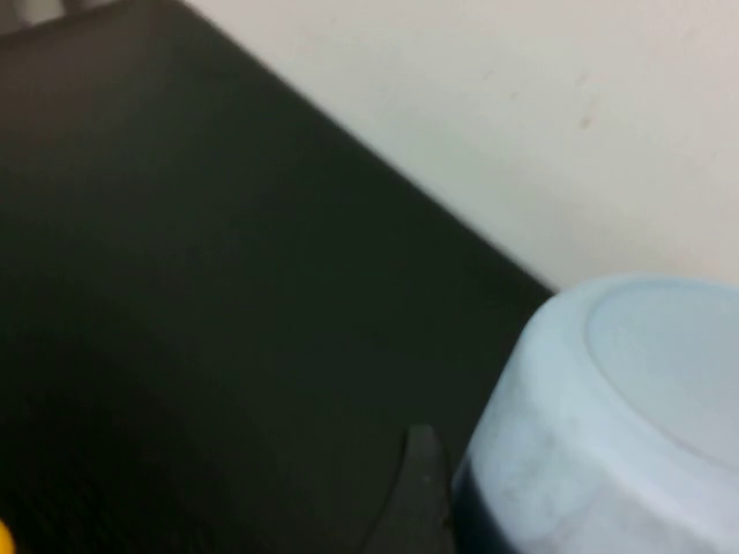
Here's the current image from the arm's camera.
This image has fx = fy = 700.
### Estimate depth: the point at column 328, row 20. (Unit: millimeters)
The distance from the camera to the point at column 328, row 20 is 442mm.

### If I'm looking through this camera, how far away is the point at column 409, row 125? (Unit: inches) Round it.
Seen from the camera, the point at column 409, row 125 lies at a depth of 17in.

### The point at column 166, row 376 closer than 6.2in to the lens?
no

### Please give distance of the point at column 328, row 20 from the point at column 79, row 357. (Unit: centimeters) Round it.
Taking depth into account, the point at column 328, row 20 and the point at column 79, row 357 are 25cm apart.

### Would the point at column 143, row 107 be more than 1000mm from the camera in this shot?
no

